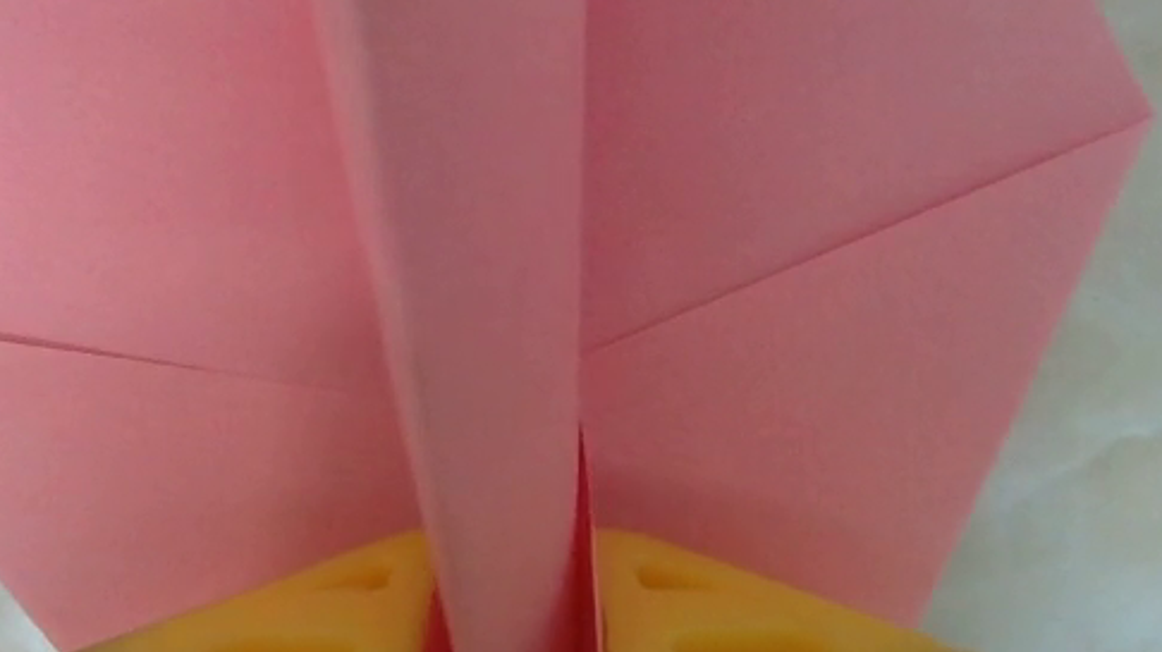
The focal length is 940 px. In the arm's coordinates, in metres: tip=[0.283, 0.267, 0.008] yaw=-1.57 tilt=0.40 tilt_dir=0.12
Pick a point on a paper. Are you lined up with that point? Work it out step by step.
Paper: pixel (316, 53)
Spot straight below the gripper: (518, 572)
Offset right in the image: about -0.020 m
Offset up in the image: about 0.052 m
Image right, in the arm's axes = (cos(yaw), sin(yaw)) = (cos(-1.57), sin(-1.57)) = (0.001, -1.000)
Image up, in the arm's axes = (-sin(yaw), cos(yaw)) = (1.000, 0.001)
Move = offset right * image right + offset up * image up = -0.020 * (0.001, -1.000) + 0.052 * (1.000, 0.001) = (0.052, 0.020) m
Goal = tip + move = (0.283, 0.267) + (0.052, 0.020) = (0.335, 0.287) m
Distance to move = sqrt(0.052^2 + 0.020^2) = 0.056 m
Lined up (within 0.02 m)? 0.056 >= 0.02, so no
